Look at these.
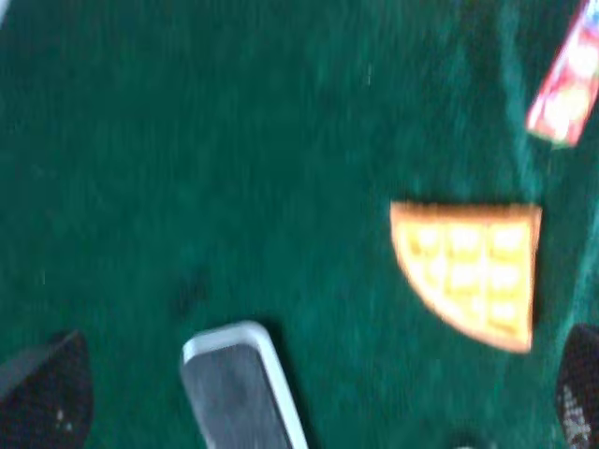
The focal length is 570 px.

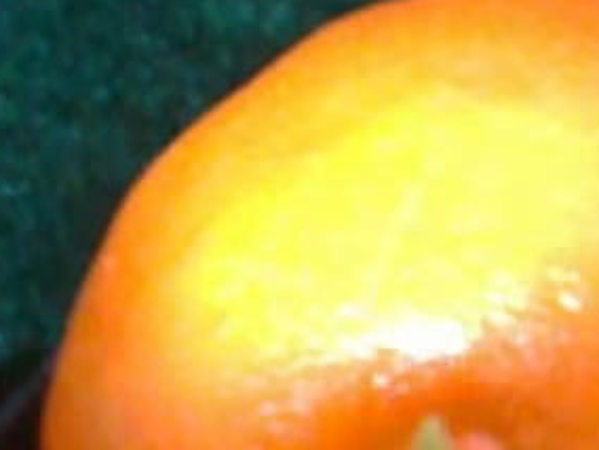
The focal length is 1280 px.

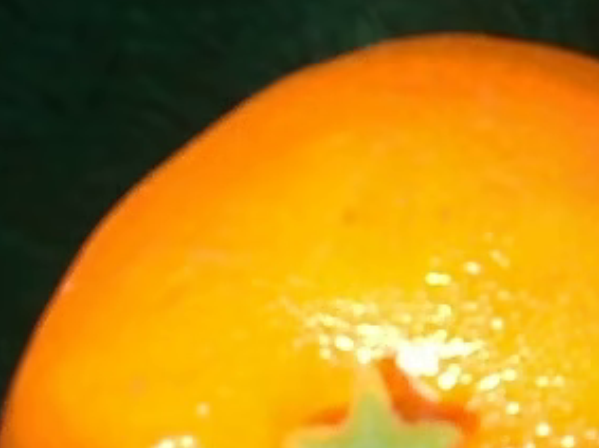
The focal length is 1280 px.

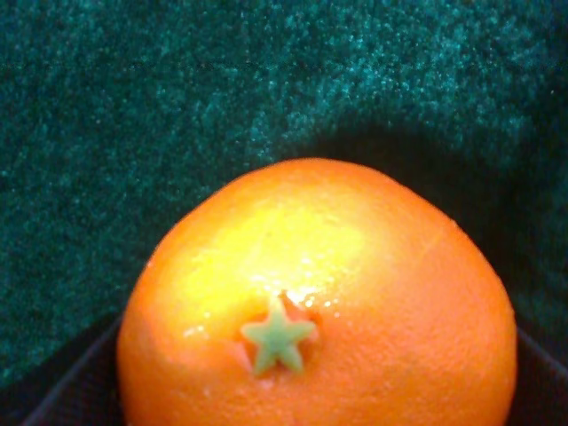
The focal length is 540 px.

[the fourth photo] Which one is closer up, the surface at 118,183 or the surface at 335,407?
The surface at 335,407.

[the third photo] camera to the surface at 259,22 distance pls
0.257 metres.

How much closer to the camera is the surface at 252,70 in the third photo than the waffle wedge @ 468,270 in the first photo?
0.096 metres.

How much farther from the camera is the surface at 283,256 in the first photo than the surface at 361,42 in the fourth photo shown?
0.236 metres.

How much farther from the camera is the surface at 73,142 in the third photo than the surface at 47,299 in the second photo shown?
0.109 metres.

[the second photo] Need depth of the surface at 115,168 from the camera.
0.149 metres.

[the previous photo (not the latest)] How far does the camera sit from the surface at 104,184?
0.256 metres.

